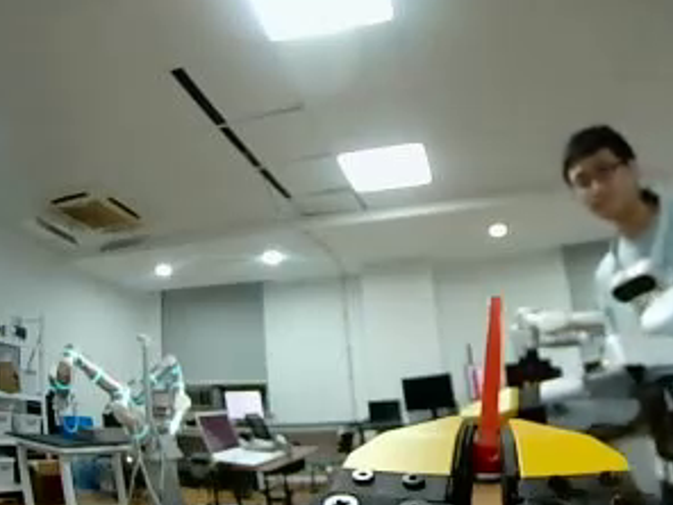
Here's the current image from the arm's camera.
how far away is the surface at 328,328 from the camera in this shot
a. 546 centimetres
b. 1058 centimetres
a. 546 centimetres
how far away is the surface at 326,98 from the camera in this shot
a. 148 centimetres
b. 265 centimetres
b. 265 centimetres
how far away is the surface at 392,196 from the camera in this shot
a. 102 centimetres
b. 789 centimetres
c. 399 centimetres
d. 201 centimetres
c. 399 centimetres
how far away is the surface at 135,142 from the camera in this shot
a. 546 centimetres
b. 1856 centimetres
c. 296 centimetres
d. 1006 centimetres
c. 296 centimetres
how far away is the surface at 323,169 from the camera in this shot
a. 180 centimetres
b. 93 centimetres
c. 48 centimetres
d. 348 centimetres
d. 348 centimetres
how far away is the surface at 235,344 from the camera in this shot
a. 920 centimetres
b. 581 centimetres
b. 581 centimetres
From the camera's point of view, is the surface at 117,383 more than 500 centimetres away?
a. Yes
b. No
b. No
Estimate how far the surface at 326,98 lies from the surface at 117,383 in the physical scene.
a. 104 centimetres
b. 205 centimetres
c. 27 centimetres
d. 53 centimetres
b. 205 centimetres
